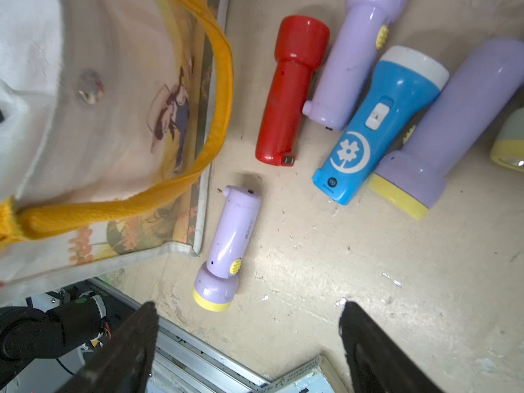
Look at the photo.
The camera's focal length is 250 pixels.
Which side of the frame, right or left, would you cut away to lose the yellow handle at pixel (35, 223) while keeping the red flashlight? left
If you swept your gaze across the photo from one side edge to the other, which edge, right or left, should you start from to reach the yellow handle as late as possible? right
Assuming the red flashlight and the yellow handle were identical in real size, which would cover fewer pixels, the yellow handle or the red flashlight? the red flashlight
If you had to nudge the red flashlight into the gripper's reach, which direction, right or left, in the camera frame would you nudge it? left
